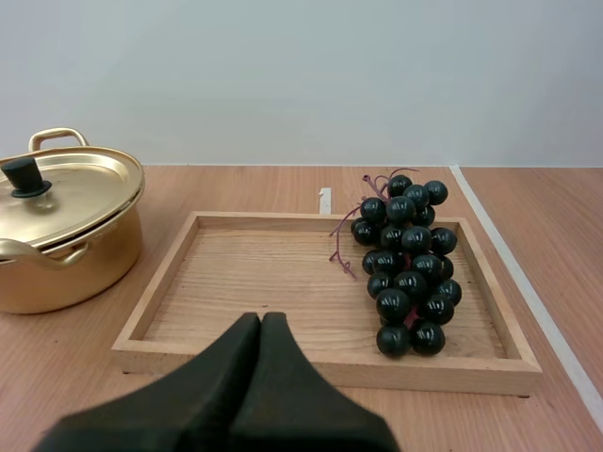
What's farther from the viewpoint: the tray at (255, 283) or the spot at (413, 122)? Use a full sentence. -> Of the tray at (255, 283) and the spot at (413, 122), the one with the larger depth is the spot at (413, 122).
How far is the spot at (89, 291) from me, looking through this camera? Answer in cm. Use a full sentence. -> Measured from the camera, the spot at (89, 291) is 29.0 cm away.
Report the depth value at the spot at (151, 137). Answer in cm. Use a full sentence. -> The depth of the spot at (151, 137) is 47.5 cm.
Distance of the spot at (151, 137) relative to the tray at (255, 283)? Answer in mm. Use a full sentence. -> From the tray at (255, 283) to the spot at (151, 137) it is 291 mm.
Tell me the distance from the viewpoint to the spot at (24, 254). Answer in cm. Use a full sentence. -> Seen from the camera, the spot at (24, 254) lies at a depth of 22.2 cm.
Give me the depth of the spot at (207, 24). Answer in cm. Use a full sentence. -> The spot at (207, 24) appears at a camera distance of 39.0 cm.
